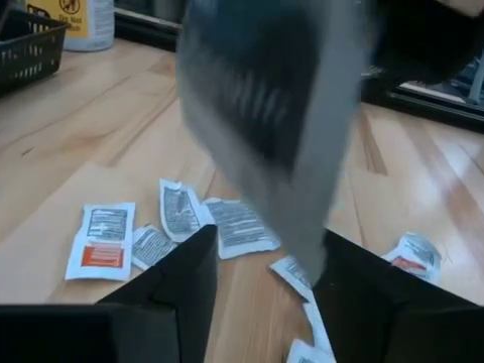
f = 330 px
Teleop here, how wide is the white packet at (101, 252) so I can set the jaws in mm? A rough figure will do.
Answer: 33mm.
